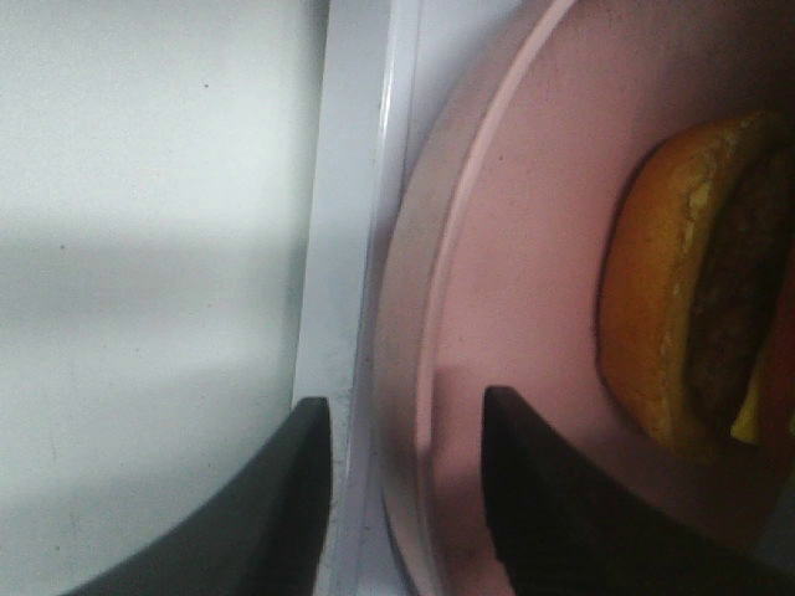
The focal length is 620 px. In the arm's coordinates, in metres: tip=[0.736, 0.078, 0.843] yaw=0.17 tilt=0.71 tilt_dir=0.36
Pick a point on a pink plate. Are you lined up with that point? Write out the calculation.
Pink plate: pixel (522, 186)
Spot straight below the gripper: (419, 482)
Offset right in the image ~ 0.061 m
Offset up in the image ~ 0.049 m
Image right, in the arm's axes = (cos(yaw), sin(yaw)) = (cos(0.17), sin(0.17)) = (0.986, 0.169)
Image up, in the arm's axes = (-sin(yaw), cos(yaw)) = (-0.169, 0.986)
Move = offset right * image right + offset up * image up = 0.061 * (0.986, 0.169) + 0.049 * (-0.169, 0.986) = (0.052, 0.059) m
Goal = tip + move = (0.736, 0.078) + (0.052, 0.059) = (0.788, 0.137) m
Distance to move = sqrt(0.052**2 + 0.059**2) = 0.079 m
Lined up (within 0.02 m)? 0.079 >= 0.02, so no
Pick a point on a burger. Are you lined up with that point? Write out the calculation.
Burger: pixel (671, 286)
Spot straight below the gripper: (419, 482)
Offset right in the image ~ 0.095 m
Offset up in the image ~ 0.022 m
Image right, in the arm's axes = (cos(yaw), sin(yaw)) = (cos(0.17), sin(0.17)) = (0.986, 0.169)
Image up, in the arm's axes = (-sin(yaw), cos(yaw)) = (-0.169, 0.986)
Move = offset right * image right + offset up * image up = 0.095 * (0.986, 0.169) + 0.022 * (-0.169, 0.986) = (0.090, 0.038) m
Goal = tip + move = (0.736, 0.078) + (0.090, 0.038) = (0.826, 0.116) m
Distance to move = sqrt(0.090**2 + 0.038**2) = 0.098 m
Lined up (within 0.02 m)? 0.098 >= 0.02, so no
